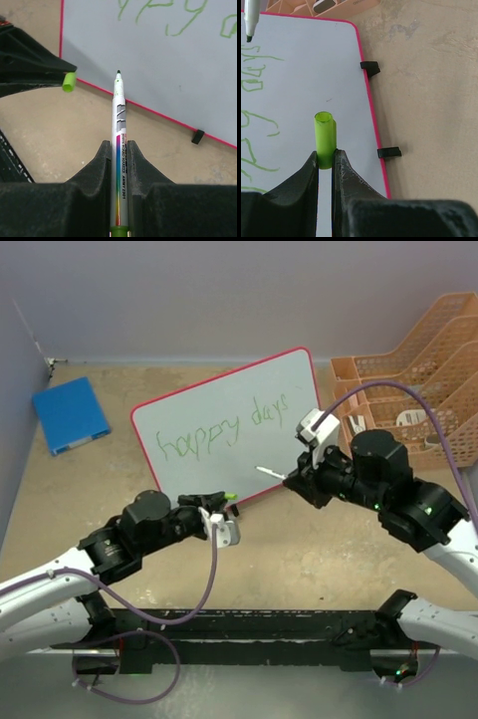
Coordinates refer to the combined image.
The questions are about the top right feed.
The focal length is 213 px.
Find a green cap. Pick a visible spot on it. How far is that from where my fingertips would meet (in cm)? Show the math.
Where the fingertips would meet: pixel (330, 156), depth ≈ 14.8 cm
Green cap: pixel (325, 140), depth ≈ 12.7 cm
Ahead = object depth - fingertip depth = 12.7 - 14.8 = -2.1 cm
Right of the fingertips ≈ -0.2 cm
Down from the fingertips ≈ -1.3 cm
Distance = sqrt(ahead^2 + right^2 + down^2) = sqrt((-2.1)^2 + (-0.2)^2 + (-1.3)^2) = 2.5 cm
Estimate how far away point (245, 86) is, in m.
0.308
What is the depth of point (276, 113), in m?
0.300
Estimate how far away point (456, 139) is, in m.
0.271
